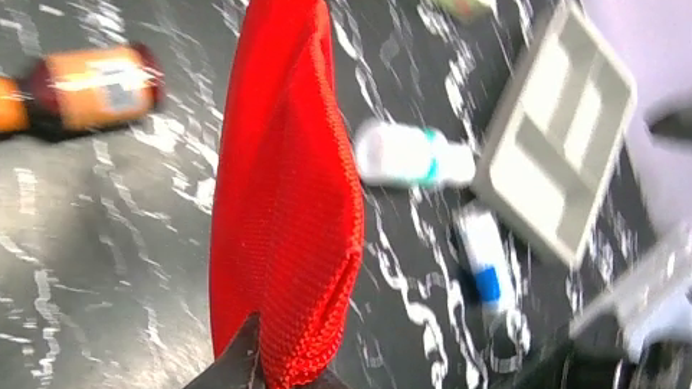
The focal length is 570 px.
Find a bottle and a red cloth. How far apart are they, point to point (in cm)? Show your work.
Bottle: pixel (88, 88), depth ≈ 31.6 cm
Red cloth: pixel (307, 180), depth ≈ 10.3 cm
Gap across the image ≈ 13.8 cm
Depth gap = 31.6 - 10.3 = 21.3 cm
Total distance = √(gap across the image² + depth gap²) = √(13.8² + 21.3²) = 25.4 cm
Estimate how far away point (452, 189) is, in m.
0.510
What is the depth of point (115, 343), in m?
0.357
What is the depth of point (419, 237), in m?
0.487
